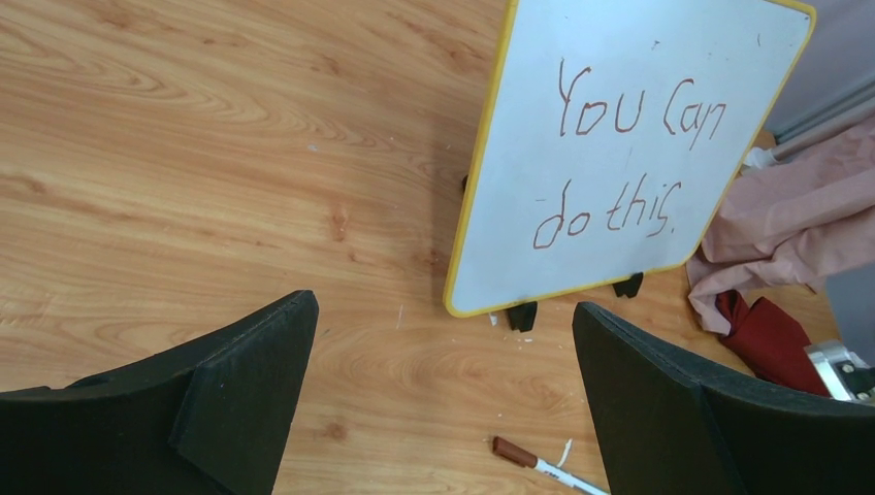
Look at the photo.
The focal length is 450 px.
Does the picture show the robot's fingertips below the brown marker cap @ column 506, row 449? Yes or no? No.
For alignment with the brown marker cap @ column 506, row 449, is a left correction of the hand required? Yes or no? No.
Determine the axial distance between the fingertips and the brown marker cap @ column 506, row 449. 0.031 m.
